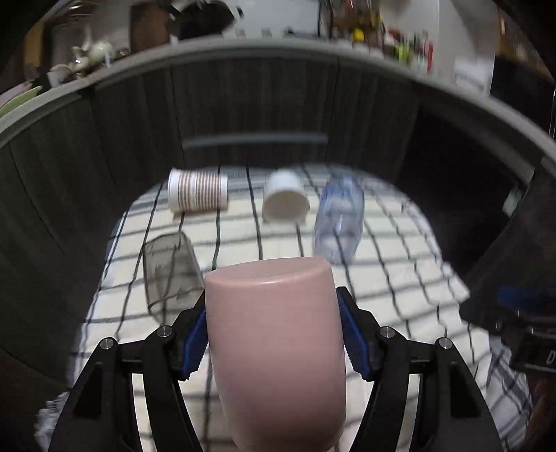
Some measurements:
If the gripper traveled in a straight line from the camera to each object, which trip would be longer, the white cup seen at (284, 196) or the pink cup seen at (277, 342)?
the white cup
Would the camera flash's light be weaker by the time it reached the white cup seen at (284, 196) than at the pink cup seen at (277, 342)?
yes
